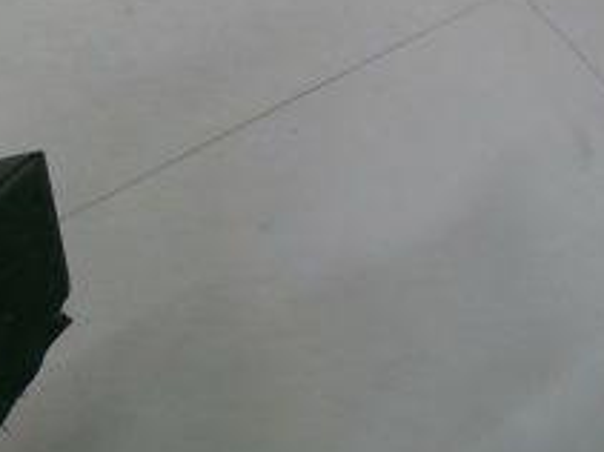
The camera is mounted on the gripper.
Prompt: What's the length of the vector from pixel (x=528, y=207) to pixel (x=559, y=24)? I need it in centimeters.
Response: Around 5.8 centimeters, point to point.

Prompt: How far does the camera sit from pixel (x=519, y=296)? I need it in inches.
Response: It's 5.3 inches away.

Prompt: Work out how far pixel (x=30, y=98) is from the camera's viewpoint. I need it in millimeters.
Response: Roughly 144 millimeters from the viewpoint.

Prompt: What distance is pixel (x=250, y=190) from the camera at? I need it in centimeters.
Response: I'd estimate 13.9 centimeters.

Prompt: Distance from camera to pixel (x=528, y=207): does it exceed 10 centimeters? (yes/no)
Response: yes

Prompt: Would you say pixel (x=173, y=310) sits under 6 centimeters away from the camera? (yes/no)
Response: no

